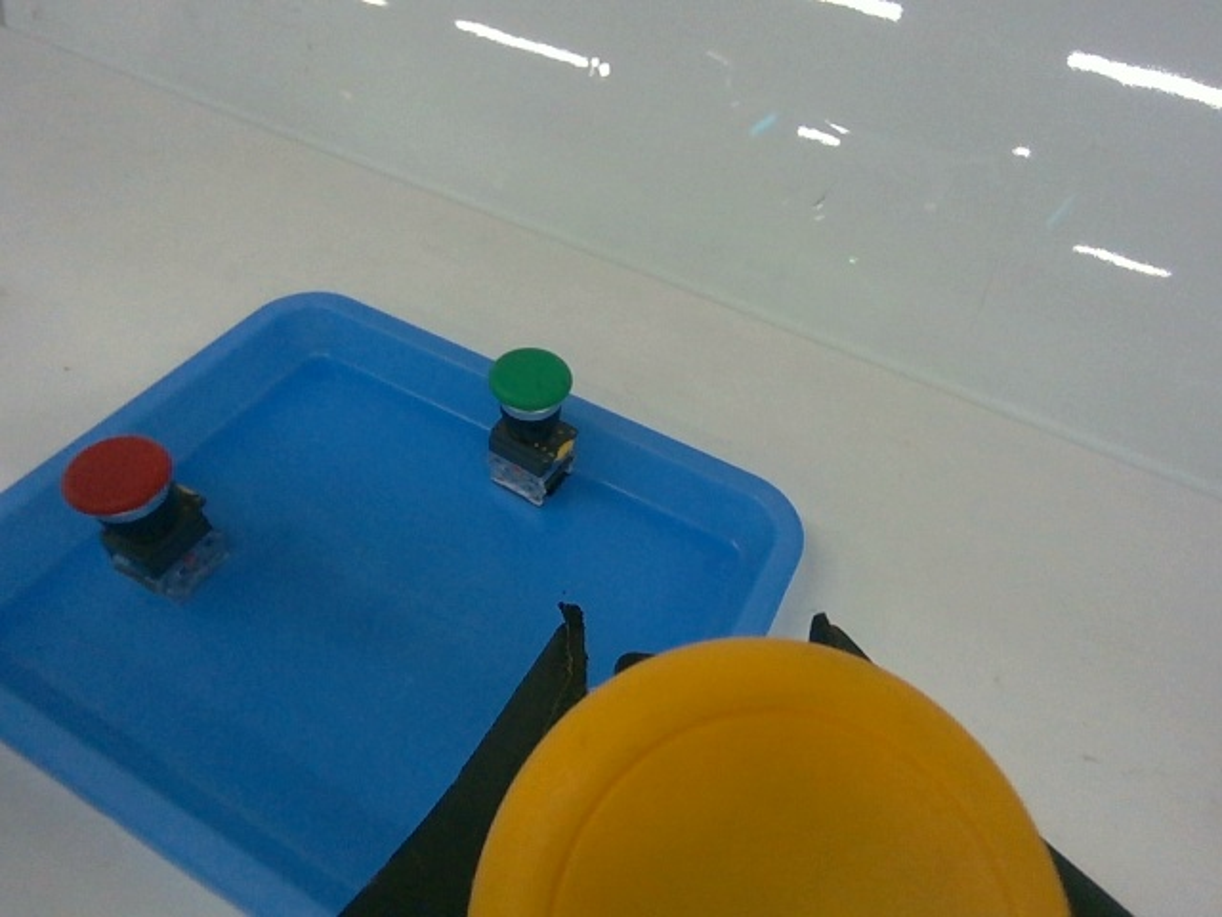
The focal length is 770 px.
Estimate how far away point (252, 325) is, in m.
0.422
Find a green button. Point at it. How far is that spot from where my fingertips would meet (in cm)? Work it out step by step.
Where the fingertips would meet: pixel (689, 650), depth ≈ 10.1 cm
Green button: pixel (531, 381), depth ≈ 34.5 cm
Forward = object depth − fingertip depth = 34.5 − 10.1 = 24.4 cm
Right of the fingertips ≈ -4.9 cm
Down from the fingertips ≈ -6.6 cm
Straight-line distance = √(forward² + right² + down²) = √(24.4² + (-4.9)² + (-6.6)²) = 25.7 cm
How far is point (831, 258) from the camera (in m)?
0.496
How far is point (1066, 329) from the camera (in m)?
0.458
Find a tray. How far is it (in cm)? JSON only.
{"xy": [273, 725], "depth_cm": 31.0}
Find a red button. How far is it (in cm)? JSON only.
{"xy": [111, 478], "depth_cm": 29.5}
